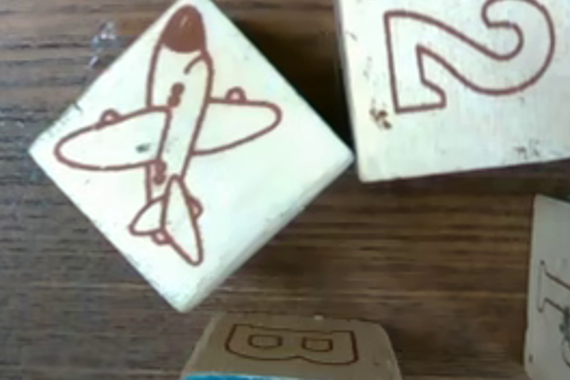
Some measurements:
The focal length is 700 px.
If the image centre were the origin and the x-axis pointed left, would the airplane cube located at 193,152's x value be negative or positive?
positive
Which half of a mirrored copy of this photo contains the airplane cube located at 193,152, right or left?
right
